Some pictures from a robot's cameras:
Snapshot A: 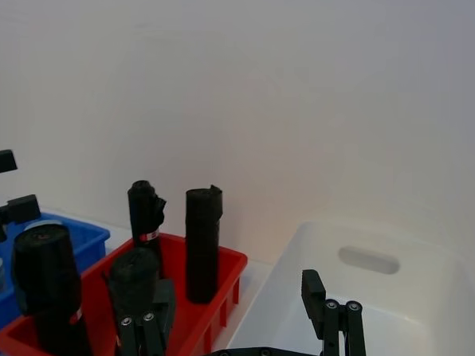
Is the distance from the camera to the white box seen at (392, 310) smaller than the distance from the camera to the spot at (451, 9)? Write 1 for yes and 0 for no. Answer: 0
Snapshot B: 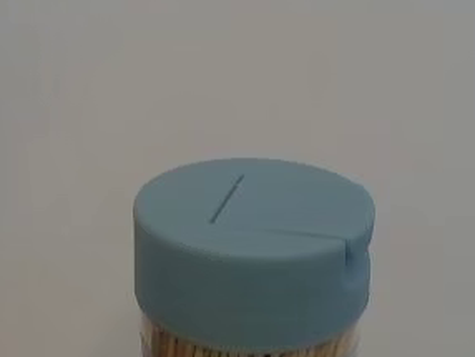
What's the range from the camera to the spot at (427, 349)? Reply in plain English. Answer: The image puts the spot at (427, 349) at a depth of 33.6 centimetres.
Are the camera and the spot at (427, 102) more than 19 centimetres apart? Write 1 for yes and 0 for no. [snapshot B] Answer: 1
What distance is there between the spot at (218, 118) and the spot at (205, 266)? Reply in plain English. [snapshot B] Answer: The distance of the spot at (218, 118) from the spot at (205, 266) is about 23.4 centimetres.
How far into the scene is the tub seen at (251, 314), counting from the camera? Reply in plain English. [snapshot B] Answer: The camera depth at the tub seen at (251, 314) is 10.4 centimetres.
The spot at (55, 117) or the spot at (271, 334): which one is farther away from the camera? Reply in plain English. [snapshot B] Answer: Measured from the camera, the farther of the spot at (55, 117) and the spot at (271, 334) is the spot at (55, 117).
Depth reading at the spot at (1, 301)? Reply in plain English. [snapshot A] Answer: The spot at (1, 301) has a depth from the camera of 33.3 centimetres.
